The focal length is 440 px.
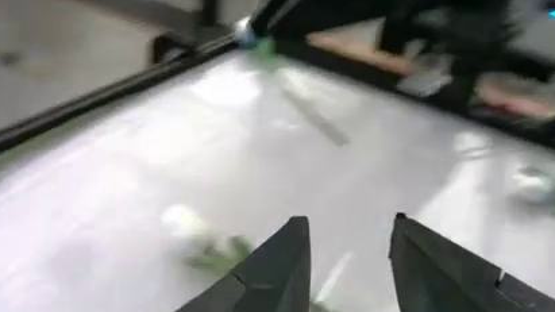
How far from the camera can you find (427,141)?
1.887 feet

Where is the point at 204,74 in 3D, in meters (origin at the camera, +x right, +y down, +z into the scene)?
(-0.103, -0.117, 0.643)

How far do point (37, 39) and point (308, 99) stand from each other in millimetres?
2591

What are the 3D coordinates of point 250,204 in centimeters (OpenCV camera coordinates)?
(-2.5, 4.7, 42.4)

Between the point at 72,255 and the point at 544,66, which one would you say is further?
the point at 544,66

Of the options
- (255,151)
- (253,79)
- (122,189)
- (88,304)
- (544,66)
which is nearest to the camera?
(88,304)

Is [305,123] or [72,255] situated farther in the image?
[305,123]

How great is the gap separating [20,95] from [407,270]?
8.036 feet

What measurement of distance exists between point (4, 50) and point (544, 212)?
2.811m

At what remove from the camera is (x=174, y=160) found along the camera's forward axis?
18.34 inches

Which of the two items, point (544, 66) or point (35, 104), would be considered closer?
point (544, 66)

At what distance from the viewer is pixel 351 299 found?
34.5cm

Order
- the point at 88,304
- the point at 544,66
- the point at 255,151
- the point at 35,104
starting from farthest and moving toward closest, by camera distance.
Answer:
the point at 35,104, the point at 544,66, the point at 255,151, the point at 88,304

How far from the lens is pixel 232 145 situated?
0.505m

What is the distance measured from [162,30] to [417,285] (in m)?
3.236

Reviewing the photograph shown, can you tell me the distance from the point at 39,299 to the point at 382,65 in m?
0.603

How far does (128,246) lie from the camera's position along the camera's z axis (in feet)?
1.187

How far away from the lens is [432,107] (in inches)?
26.07

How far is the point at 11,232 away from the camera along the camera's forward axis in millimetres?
358

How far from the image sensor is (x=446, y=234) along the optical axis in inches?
16.73

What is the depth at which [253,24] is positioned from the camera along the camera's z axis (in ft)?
0.755

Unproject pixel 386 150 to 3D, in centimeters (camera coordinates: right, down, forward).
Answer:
(13.8, -0.7, 54.1)

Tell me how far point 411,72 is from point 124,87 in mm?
452
